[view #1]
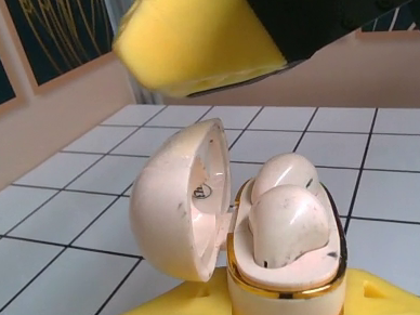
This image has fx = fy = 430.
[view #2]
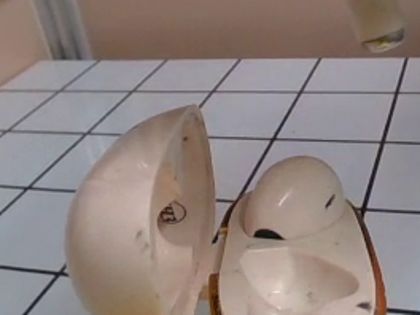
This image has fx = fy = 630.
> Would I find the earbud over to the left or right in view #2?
Right.
